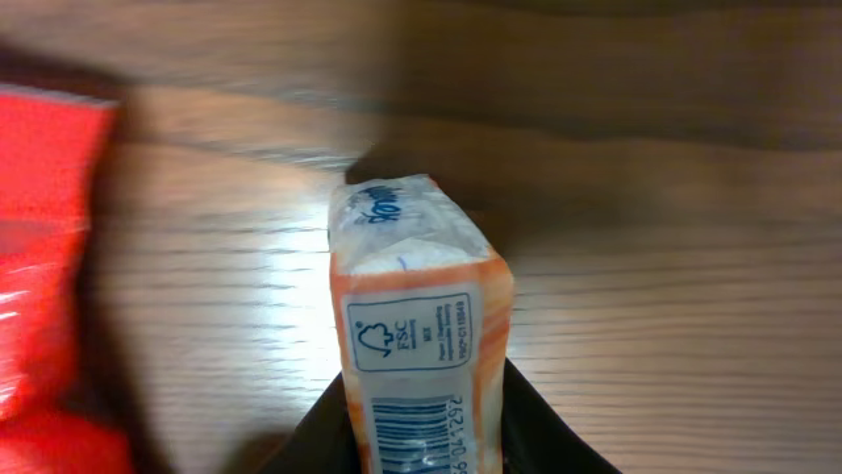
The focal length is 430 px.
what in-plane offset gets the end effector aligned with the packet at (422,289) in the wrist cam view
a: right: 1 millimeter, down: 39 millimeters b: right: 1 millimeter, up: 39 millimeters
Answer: b
